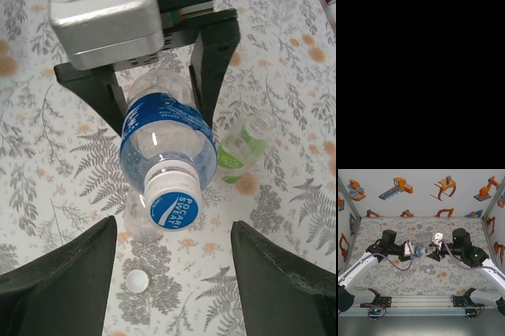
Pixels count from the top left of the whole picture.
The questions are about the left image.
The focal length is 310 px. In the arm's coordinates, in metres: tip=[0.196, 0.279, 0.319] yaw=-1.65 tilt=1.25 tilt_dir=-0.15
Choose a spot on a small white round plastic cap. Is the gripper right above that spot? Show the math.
Small white round plastic cap: pixel (137, 278)
Going straight down, the gripper lands at: (168, 232)
Offset right in the image: about 0.013 m, after correcting for the viewing angle (in raw pixels, the point is left of the landing spot)
Offset up in the image: about 0.000 m
Image right, in the arm's axes = (cos(yaw), sin(yaw)) = (cos(-1.65), sin(-1.65)) = (-0.079, -0.997)
Image up, in the arm's axes = (-sin(yaw), cos(yaw)) = (0.997, -0.079)
Move = offset right * image right + offset up * image up = 0.013 * (-0.079, -0.997) + 0.000 * (0.997, -0.079) = (-0.001, -0.013) m
New position = tip + move = (0.196, 0.279) + (-0.001, -0.013) = (0.195, 0.266) m
Length of the move = sqrt((-0.001)^2 + (-0.013)^2) = 0.013 m
Lined up (within 0.02 m)? 0.013 < 0.02, so yes
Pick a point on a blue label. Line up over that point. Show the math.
Blue label: pixel (162, 109)
Going straight down, the gripper lands at: (168, 232)
Offset right in the image: about -0.005 m
Offset up in the image: about 0.077 m
Image right, in the arm's axes = (cos(yaw), sin(yaw)) = (cos(-1.65), sin(-1.65)) = (-0.079, -0.997)
Image up, in the arm's axes = (-sin(yaw), cos(yaw)) = (0.997, -0.079)
Move = offset right * image right + offset up * image up = -0.005 * (-0.079, -0.997) + 0.077 * (0.997, -0.079) = (0.077, -0.001) m
New position = tip + move = (0.196, 0.279) + (0.077, -0.001) = (0.273, 0.278) m
Length of the move = sqrt(0.077^2 + (-0.001)^2) = 0.077 m
Lined up before the move (within 0.02 m)? 0.077 >= 0.02, so no
